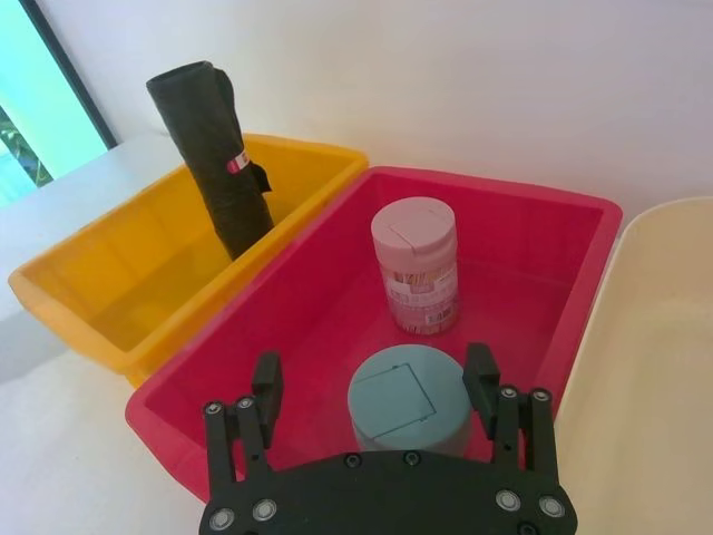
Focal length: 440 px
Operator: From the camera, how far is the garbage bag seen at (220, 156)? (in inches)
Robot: 12.8 in
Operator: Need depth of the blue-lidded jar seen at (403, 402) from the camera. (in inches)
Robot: 6.5 in
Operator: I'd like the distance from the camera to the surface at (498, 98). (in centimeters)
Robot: 32.9 cm
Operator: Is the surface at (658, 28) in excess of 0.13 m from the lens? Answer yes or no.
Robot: yes
